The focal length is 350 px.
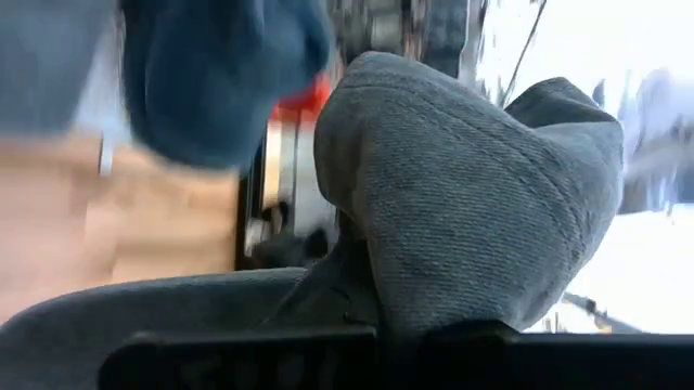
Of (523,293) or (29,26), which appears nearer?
(523,293)

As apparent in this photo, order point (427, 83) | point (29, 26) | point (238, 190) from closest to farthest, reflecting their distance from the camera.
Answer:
point (427, 83) < point (29, 26) < point (238, 190)

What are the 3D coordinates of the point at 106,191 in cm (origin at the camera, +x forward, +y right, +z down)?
(50.5, -35.3, -0.9)

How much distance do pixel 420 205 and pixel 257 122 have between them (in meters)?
0.375

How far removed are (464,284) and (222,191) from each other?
31.18 inches

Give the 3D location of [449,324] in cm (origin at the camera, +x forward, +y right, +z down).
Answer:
(6.1, 1.7, 2.2)

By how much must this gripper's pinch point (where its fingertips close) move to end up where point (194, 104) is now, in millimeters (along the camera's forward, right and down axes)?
(236, -163, -111)

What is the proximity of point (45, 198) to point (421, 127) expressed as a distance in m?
0.513

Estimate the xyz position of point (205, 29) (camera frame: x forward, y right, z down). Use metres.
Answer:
(0.330, -0.137, -0.159)

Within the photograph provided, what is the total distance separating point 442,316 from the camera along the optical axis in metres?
0.063

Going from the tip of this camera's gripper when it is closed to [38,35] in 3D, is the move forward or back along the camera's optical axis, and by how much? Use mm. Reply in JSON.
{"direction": "forward", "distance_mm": 147}

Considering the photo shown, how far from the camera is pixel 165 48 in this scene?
1.056ft

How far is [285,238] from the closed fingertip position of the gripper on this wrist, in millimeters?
526

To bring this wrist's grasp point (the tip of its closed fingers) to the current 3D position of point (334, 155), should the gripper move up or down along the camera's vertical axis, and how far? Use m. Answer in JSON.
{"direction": "up", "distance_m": 0.030}

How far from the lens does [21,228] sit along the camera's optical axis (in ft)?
1.296

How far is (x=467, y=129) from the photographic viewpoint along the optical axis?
86 mm

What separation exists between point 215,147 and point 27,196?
233 mm

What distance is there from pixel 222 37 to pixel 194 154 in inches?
4.78

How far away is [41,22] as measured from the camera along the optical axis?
25.8cm

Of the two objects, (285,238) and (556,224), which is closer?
(556,224)

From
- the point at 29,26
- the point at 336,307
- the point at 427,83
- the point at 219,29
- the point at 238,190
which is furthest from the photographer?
the point at 238,190

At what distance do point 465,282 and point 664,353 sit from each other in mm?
40

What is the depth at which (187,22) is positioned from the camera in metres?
0.323

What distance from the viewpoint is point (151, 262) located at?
1.932ft

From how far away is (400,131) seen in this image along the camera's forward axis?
84 mm

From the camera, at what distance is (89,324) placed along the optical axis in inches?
4.42

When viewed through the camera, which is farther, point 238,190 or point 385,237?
point 238,190
